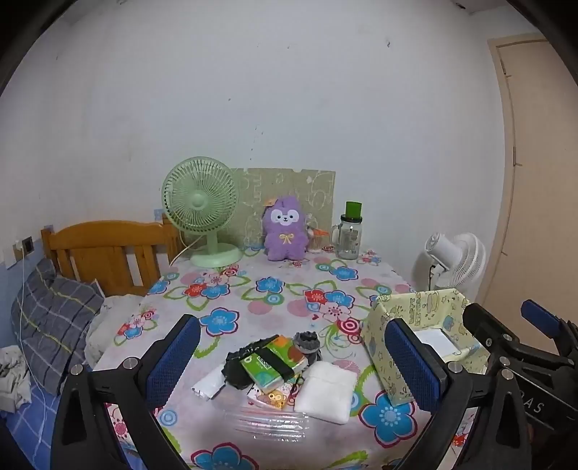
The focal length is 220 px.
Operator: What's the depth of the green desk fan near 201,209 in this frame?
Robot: I'd estimate 21.1 inches.
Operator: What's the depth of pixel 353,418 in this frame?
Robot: I'd estimate 9.0 inches.
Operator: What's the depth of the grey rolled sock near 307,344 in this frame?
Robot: I'd estimate 11.9 inches.
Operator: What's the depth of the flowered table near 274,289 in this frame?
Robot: I'd estimate 21.5 inches.
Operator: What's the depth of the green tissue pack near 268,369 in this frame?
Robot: I'd estimate 10.0 inches.
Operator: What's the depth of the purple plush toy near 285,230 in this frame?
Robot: I'd estimate 27.4 inches.
